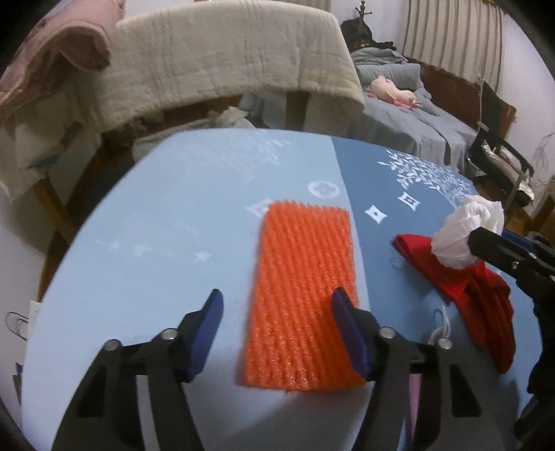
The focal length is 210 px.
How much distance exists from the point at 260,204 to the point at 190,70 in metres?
0.407

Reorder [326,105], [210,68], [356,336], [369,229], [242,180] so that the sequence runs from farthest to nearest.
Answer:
[326,105] > [210,68] > [242,180] > [369,229] > [356,336]

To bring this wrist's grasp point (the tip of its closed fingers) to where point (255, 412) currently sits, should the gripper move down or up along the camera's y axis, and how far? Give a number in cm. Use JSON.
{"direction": "down", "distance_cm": 5.8}

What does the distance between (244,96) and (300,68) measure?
65.79 inches

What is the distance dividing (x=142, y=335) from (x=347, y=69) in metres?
0.640

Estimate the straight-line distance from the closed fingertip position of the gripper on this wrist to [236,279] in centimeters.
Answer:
2.8

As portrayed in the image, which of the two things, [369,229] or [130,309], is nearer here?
[130,309]

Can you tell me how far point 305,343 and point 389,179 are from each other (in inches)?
8.80

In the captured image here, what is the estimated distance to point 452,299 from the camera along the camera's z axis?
12.6cm

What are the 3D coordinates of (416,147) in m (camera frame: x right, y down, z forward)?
(0.494, -0.315, 0.592)

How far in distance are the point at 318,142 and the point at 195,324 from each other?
280 millimetres

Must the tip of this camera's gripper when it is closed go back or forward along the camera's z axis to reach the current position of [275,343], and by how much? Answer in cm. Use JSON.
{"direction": "back", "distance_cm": 2.9}

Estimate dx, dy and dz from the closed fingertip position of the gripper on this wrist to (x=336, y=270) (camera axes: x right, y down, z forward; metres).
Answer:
(0.039, -0.013, 0.005)

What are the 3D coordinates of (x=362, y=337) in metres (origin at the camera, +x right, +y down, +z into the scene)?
(0.035, 0.041, 0.075)

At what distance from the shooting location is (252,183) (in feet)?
0.684

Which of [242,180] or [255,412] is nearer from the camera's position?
[255,412]

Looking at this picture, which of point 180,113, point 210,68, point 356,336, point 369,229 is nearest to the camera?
point 356,336

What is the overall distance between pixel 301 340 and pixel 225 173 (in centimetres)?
18.2

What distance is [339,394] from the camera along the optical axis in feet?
0.298

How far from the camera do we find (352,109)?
0.485m

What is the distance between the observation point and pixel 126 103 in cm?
31.5

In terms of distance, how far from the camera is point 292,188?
0.205 m

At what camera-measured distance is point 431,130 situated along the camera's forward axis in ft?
2.238

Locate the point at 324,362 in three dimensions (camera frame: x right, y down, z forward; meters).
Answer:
(0.025, 0.066, 0.096)

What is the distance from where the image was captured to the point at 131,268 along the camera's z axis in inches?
5.34

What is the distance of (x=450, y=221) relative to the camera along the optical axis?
0.115 m

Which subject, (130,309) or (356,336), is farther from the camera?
(130,309)
